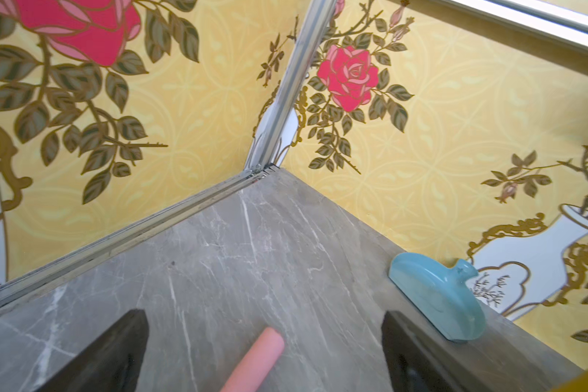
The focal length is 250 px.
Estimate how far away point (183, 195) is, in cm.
43.6
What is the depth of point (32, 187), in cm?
23.2
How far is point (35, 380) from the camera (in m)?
0.17
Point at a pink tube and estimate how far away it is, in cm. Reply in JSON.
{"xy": [249, 372], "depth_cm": 20.5}
